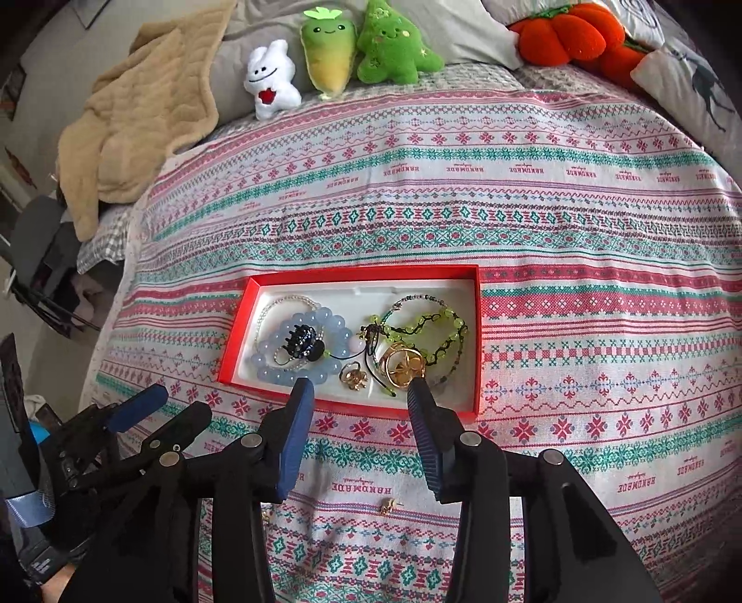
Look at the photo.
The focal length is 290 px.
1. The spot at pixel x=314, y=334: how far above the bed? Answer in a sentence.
It's 0.032 m up.
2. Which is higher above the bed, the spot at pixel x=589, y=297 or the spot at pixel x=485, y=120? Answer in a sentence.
It's the spot at pixel x=485, y=120.
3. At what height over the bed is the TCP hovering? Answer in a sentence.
The drop is 0.076 m.
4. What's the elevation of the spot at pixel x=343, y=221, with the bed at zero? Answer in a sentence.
Its height is 0.000 m.
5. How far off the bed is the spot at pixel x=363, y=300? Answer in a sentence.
Its height is 0.026 m.
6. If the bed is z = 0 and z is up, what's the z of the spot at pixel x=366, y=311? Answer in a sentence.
Its height is 0.025 m.
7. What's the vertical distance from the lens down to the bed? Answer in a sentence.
The camera is at 0.203 m.
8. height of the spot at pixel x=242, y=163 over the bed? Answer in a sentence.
It's 0.015 m up.
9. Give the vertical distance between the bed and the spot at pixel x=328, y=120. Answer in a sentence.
It's 0.028 m up.
